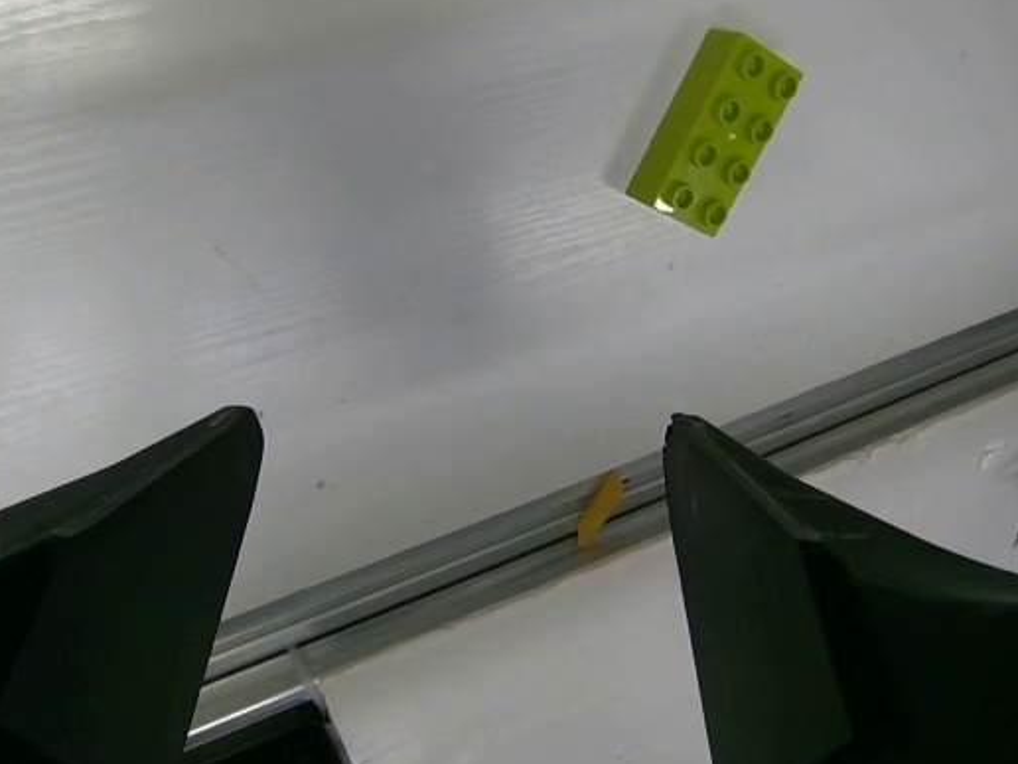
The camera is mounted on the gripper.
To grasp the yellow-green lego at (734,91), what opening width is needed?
~36 mm.
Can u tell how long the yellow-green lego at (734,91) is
~61 mm.
